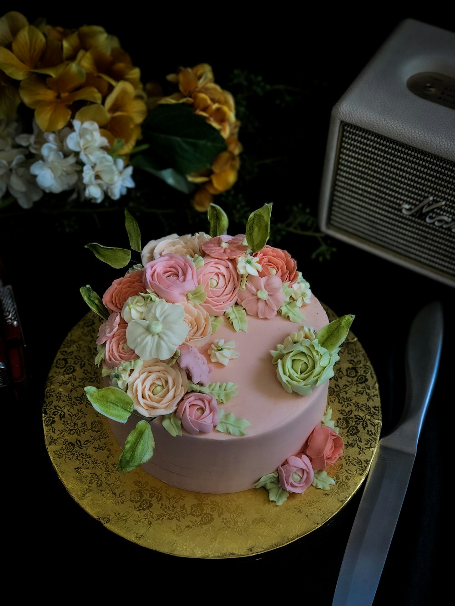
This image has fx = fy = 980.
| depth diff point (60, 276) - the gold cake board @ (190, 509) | 8 inches |
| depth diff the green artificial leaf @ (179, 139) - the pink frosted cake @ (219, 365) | 6 inches |
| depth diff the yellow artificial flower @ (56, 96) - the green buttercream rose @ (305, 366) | 4 inches |
